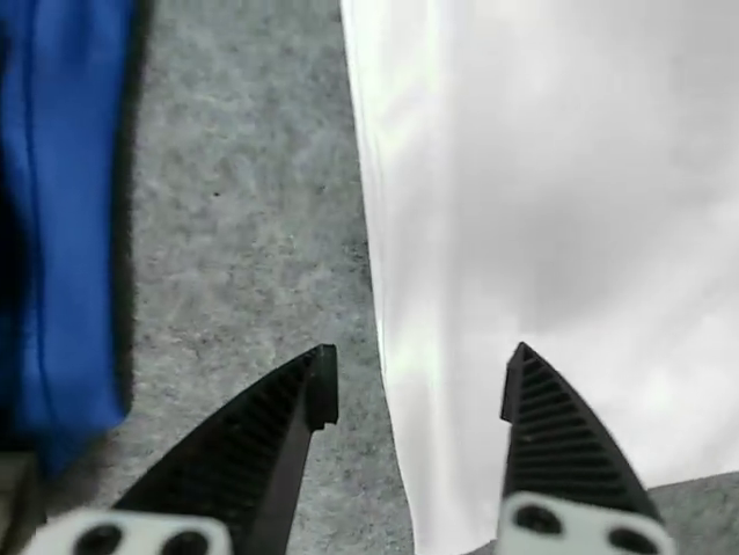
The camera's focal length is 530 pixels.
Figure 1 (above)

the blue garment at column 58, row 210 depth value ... 11 cm
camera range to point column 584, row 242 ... 13 cm
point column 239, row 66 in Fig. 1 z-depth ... 11 cm
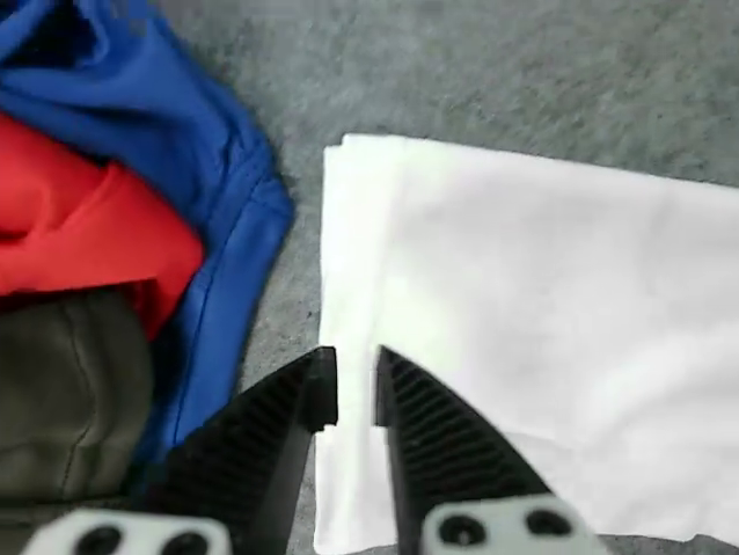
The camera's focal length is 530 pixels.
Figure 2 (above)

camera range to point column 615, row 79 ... 16 cm
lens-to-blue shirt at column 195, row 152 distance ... 15 cm
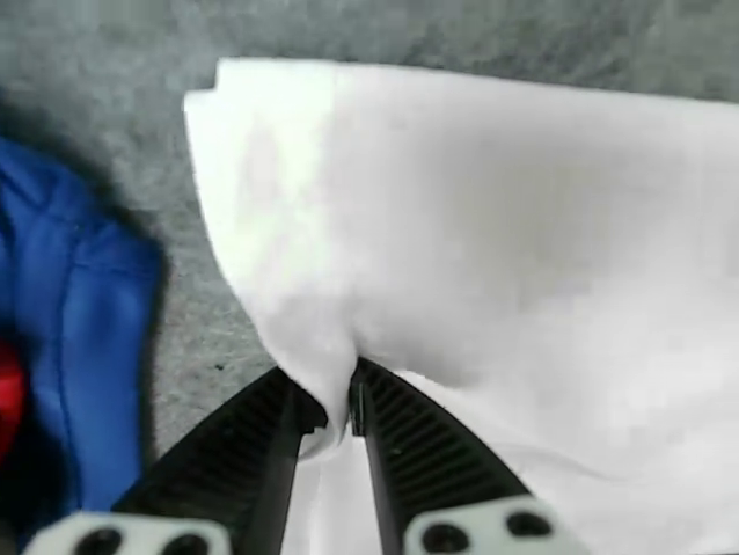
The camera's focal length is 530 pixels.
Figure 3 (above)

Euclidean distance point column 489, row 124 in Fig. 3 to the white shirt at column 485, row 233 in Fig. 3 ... 2 cm
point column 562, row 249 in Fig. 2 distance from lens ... 18 cm
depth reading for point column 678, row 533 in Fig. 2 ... 23 cm
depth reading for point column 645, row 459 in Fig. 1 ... 17 cm
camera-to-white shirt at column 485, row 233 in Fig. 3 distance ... 11 cm
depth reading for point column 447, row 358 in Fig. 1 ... 15 cm
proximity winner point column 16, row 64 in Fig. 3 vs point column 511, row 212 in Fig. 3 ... Point column 16, row 64 in Fig. 3
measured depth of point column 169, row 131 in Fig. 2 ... 14 cm
